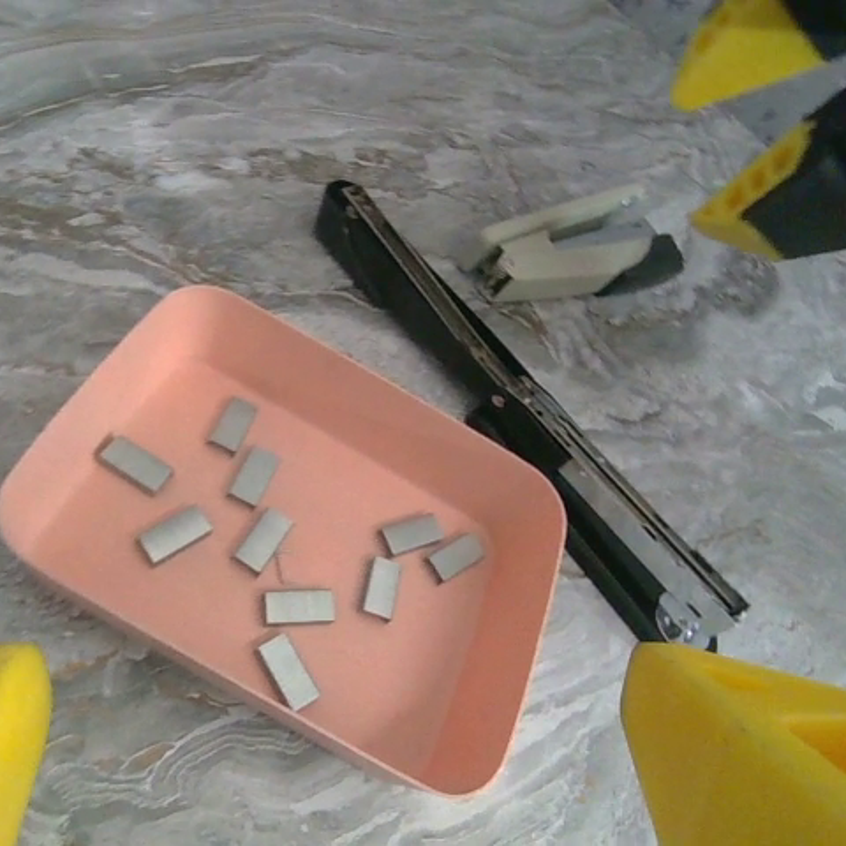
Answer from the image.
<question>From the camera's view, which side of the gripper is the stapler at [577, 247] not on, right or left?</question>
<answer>left</answer>
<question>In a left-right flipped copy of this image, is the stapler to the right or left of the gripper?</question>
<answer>left</answer>
